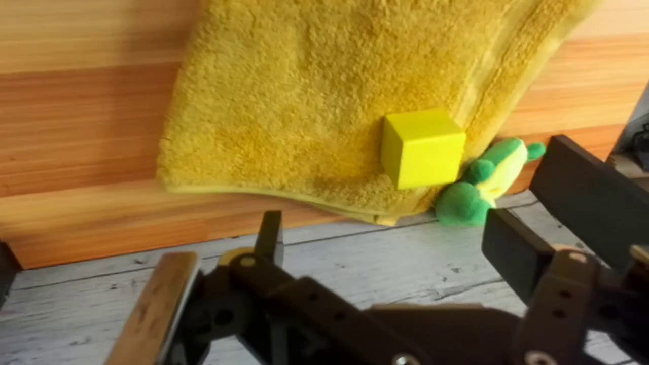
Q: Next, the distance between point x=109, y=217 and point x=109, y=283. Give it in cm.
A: 3.5 centimeters
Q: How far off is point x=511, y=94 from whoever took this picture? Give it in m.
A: 0.197 meters
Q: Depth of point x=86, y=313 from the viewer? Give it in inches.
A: 7.2 inches
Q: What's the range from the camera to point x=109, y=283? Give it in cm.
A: 19.8 centimeters
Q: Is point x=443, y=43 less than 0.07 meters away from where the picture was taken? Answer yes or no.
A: No
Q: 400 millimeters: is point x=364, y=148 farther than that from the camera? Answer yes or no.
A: No
